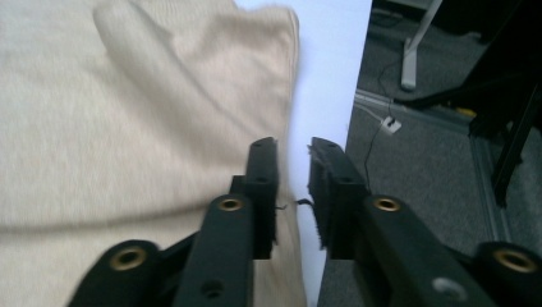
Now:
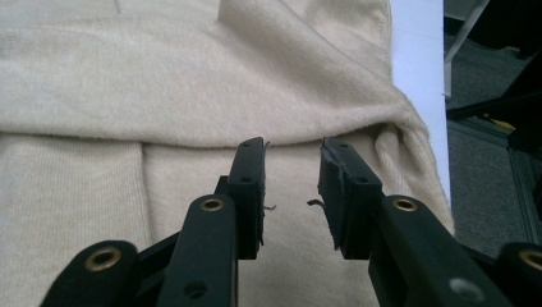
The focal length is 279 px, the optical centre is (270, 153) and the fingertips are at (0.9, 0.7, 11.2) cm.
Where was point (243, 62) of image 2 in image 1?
[127, 105]
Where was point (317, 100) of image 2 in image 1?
[191, 158]
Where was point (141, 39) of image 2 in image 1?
[8, 80]
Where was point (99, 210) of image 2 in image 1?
out of view
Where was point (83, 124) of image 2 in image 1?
out of view
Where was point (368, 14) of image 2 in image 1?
[275, 37]
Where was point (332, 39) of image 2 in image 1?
[232, 70]
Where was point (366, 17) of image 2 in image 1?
[272, 39]
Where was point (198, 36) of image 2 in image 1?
[78, 74]
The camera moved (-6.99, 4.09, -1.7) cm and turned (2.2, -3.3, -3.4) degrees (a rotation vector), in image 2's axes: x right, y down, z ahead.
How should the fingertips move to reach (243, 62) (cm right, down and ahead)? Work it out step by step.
In image 1: (127, 105)
Lens distortion: small
With the camera's turn undone = (127, 105) rotated by (-2.2, 3.3, 3.4) degrees = (150, 109)
Parallax in x = 150 − 243 = -93 px
Pixels from centre = 150 − 270 = -120 px
Depth = (focal length × move right − pixels from centre × move ahead) / parallax = (279 × (-6.99) − (-120) × (-1.7)) / (-93) = (-1950.21 − 204) / (-93) = -2154.21 / (-93) = 23.2 cm
Right of the camera = (x − centre x) × depth / focal length = (243 − 270) × 23.2 / 279 = -2.2 cm
Down from the camera = (y − centre y) × depth / focal length = (62 − 153) × 23.2 / 279 = -7.6 cm
Offset = (right, down, depth) − fingertips = (-2.2, -7.6, 23.2) − (0.9, 0.7, 11.2) = (-3.1, -8.3, 12.0) cm
Is that point where the fingertips would close? no
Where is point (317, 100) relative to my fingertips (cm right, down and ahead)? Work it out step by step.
In image 1: (191, 158)
Lens distortion: small
With the camera's turn undone = (191, 158) rotated by (-2.2, 3.3, 3.4) degrees = (208, 164)
Parallax in x = 208 − 317 = -109 px
Pixels from centre = 208 − 270 = -62 px
Depth = (focal length × move right − pixels from centre × move ahead) / parallax = (279 × (-6.99) − (-62) × (-1.7)) / (-109) = (-1950.21 − 105.4) / (-109) = -2055.61 / (-109) = 18.9 cm
Right of the camera = (x − centre x) × depth / focal length = (317 − 270) × 18.9 / 279 = 3.2 cm
Down from the camera = (y − centre y) × depth / focal length = (100 − 153) × 18.9 / 279 = -3.6 cm
Offset = (right, down, depth) − fingertips = (3.2, -3.6, 18.9) − (0.9, 0.7, 11.2) = (2.3, -4.3, 7.7) cm
Is that point where the fingertips would close? no
